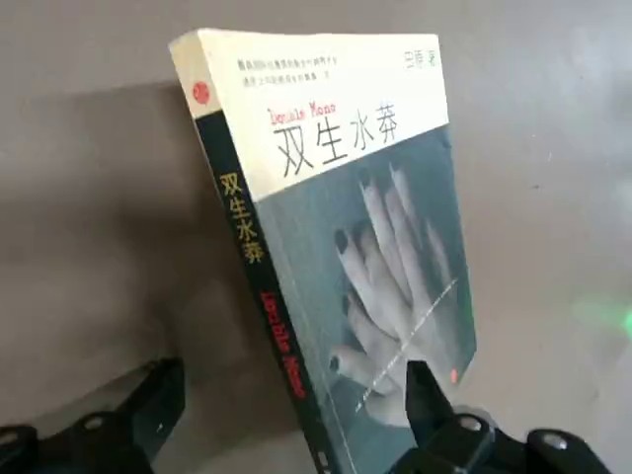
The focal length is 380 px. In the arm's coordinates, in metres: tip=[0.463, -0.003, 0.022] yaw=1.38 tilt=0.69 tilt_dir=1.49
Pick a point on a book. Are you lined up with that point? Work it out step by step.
Book: at (365, 247)
Going straight down, the gripper lands at: (297, 366)
Error right in the image: about 0.029 m
Error up in the image: about 0.048 m
Image right, in the arm's axes = (cos(yaw), sin(yaw)) = (cos(1.38), sin(1.38)) = (0.190, 0.982)
Image up, in the arm's axes = (-sin(yaw), cos(yaw)) = (-0.982, 0.190)
Move = error right * image right + error up * image up = 0.029 * (0.190, 0.982) + 0.048 * (-0.982, 0.190) = (-0.042, 0.038) m
New position = tip + move = (0.463, -0.003) + (-0.042, 0.038) = (0.421, 0.035) m
Length of the move = sqrt((-0.042)^2 + 0.038^2) = 0.057 m
Lined up (within 0.02 m)? 0.057 >= 0.02, so no
